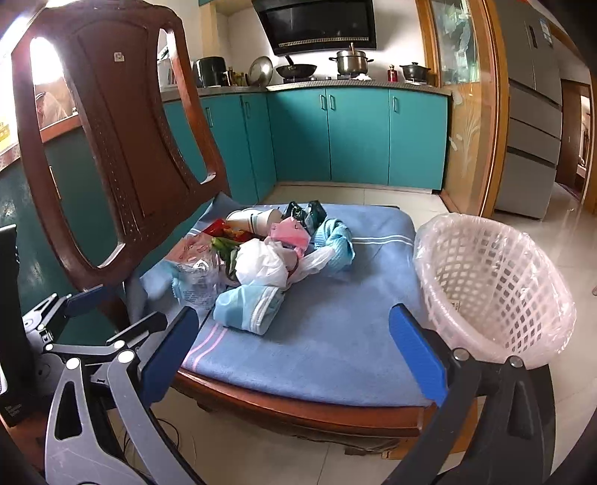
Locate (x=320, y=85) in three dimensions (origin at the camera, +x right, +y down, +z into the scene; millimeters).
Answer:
(164, -1035, 1255)

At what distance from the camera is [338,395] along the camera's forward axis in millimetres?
174

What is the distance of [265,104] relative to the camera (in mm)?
1387

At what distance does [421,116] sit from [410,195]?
0.58 m

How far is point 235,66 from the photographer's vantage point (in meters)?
1.65

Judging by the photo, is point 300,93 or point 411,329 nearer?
point 411,329

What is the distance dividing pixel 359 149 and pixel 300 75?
2.385 ft

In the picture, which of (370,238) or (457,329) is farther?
(370,238)

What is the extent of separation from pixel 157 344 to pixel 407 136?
1.66 metres

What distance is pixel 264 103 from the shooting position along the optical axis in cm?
138.5

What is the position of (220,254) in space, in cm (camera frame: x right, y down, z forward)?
(-9.8, 1.7, 28.8)

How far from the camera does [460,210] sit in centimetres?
112.9

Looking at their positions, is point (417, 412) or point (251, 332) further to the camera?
point (251, 332)

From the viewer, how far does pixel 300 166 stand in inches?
65.14

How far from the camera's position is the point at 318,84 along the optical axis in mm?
1253

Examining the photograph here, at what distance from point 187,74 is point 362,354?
23.59 inches

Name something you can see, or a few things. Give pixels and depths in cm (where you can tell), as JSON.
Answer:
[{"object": "light blue packet", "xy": [247, 304], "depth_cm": 23.6}, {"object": "white lattice basket", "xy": [496, 276]}, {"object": "grey fridge", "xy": [533, 123]}]

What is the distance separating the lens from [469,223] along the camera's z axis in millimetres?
307
